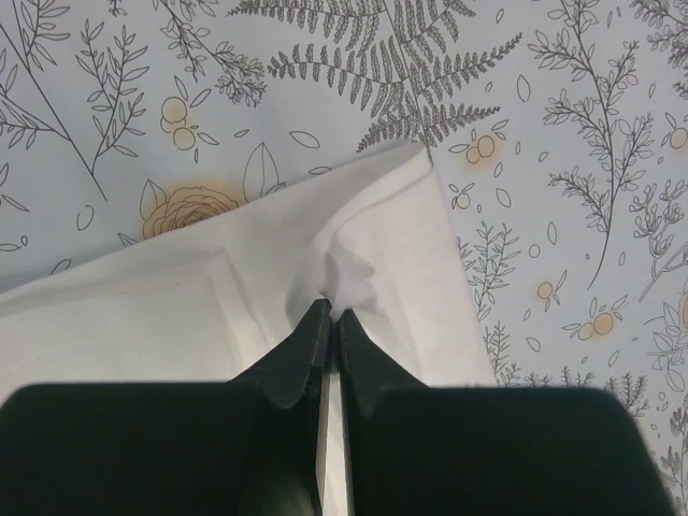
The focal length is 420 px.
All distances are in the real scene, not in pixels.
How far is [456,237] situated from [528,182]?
40mm

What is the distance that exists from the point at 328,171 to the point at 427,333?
8.7cm

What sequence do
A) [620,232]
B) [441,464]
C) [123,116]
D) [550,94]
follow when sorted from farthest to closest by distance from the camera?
[620,232] → [550,94] → [123,116] → [441,464]

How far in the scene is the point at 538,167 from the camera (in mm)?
183

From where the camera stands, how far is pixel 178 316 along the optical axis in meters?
0.177

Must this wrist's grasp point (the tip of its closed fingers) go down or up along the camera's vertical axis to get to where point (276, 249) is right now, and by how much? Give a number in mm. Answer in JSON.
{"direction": "up", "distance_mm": 23}

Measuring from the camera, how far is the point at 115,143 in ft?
0.509

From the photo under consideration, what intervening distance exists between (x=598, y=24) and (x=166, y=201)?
18.7cm

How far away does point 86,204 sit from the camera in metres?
0.160

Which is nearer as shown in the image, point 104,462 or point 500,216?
point 104,462

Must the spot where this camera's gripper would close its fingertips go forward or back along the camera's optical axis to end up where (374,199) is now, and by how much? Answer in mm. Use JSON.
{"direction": "forward", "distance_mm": 25}

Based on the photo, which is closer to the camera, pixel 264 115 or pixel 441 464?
pixel 441 464

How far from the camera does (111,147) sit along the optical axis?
155mm

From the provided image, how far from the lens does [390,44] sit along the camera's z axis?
15.9 centimetres

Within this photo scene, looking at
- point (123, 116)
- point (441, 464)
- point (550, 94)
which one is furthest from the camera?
point (550, 94)

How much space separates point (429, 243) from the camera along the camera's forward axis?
185 mm

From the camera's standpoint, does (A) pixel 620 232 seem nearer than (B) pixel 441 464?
No

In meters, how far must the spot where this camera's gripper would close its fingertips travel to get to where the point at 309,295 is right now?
0.034

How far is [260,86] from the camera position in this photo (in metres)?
0.156

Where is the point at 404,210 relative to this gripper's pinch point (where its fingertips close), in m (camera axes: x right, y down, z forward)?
(0.031, -0.040, 0.029)

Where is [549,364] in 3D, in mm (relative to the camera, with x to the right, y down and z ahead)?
(112, 54, 218)

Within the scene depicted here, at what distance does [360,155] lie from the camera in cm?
17.0

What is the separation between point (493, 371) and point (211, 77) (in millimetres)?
186

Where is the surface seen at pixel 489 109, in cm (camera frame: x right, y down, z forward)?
(6.3, -6.3, 17.2)

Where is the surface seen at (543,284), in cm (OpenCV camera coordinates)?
(10.0, 1.1, 20.2)

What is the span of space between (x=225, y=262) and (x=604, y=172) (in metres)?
0.173

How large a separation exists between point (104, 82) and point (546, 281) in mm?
205
